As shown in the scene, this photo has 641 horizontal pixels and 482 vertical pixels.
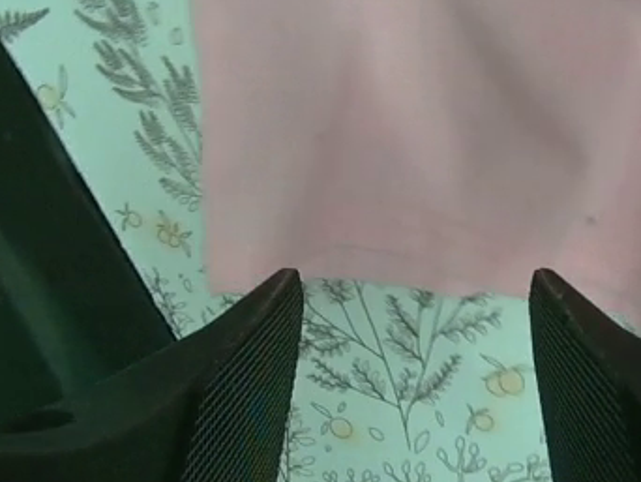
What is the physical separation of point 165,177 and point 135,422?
196 mm

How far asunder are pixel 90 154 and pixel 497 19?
153 mm

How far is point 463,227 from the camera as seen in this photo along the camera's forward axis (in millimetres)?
235

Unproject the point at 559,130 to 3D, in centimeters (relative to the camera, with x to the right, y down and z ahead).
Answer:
(7.1, -3.3, 21.1)

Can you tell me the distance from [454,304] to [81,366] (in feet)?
0.525

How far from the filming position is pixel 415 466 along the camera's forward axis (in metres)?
0.279

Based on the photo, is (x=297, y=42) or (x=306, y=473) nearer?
(x=297, y=42)

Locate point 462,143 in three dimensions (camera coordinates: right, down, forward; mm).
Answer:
(44, -30, 224)

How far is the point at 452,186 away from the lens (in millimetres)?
230

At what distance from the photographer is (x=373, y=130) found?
0.232m

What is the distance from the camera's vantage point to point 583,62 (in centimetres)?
20.1

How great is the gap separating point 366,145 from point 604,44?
0.080 meters

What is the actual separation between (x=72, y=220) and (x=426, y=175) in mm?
138

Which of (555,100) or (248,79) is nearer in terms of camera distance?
(555,100)

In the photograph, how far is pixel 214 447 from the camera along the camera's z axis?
0.301 feet

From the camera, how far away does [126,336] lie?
30.3 cm

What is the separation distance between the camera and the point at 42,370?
32.6 cm

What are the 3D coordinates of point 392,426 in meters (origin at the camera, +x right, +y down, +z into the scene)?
(0.027, 0.068, 0.275)

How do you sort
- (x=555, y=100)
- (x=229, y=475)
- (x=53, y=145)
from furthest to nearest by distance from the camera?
(x=53, y=145), (x=555, y=100), (x=229, y=475)

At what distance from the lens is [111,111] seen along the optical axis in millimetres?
264

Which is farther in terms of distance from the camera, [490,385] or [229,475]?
[490,385]

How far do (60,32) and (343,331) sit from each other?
0.463 ft

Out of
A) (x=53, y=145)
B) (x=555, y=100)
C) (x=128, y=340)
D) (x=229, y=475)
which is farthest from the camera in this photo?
(x=128, y=340)
